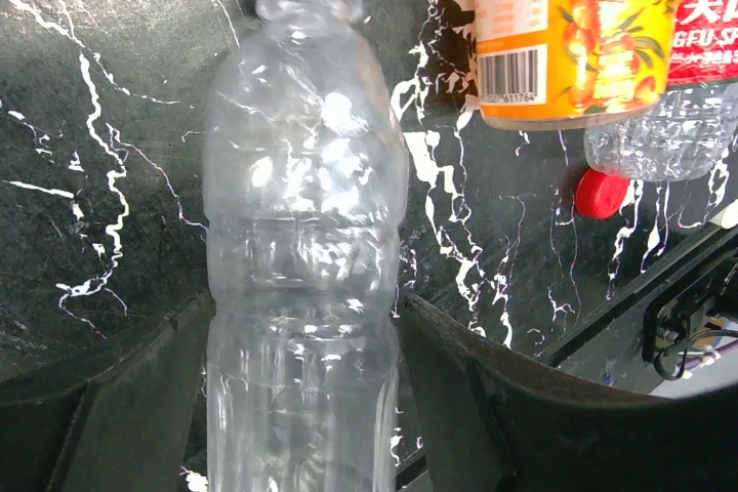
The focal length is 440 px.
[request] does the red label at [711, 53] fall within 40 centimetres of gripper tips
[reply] yes
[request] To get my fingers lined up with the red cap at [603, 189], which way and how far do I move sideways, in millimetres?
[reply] 170 millimetres right
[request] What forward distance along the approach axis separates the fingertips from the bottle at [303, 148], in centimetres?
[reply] approx. 2.2 centimetres
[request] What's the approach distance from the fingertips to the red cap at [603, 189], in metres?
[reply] approx. 0.105 metres
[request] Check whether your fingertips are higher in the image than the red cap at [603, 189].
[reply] no
